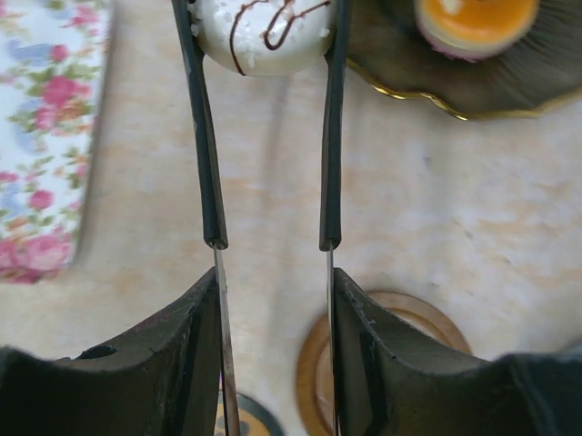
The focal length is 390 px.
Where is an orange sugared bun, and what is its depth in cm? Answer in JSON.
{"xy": [469, 27], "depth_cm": 24.1}
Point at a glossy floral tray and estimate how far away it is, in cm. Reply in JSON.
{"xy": [6, 56], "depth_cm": 28.4}
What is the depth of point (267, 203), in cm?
26.5
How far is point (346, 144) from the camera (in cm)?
27.0
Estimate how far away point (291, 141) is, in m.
0.272
